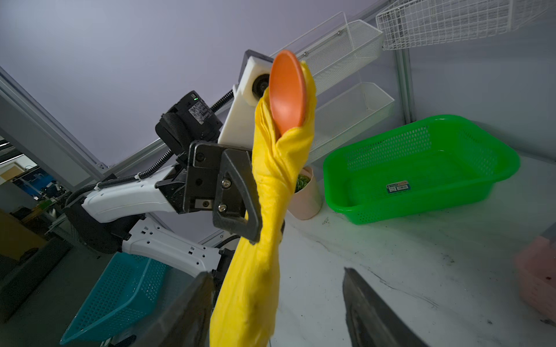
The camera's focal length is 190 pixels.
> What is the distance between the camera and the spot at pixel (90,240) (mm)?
366
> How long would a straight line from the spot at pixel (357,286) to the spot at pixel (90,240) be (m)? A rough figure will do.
0.48
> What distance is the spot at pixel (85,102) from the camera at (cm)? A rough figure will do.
54
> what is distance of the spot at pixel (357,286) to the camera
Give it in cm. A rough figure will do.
8
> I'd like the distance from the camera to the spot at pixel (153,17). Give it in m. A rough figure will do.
0.49
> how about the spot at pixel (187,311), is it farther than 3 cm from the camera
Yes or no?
yes
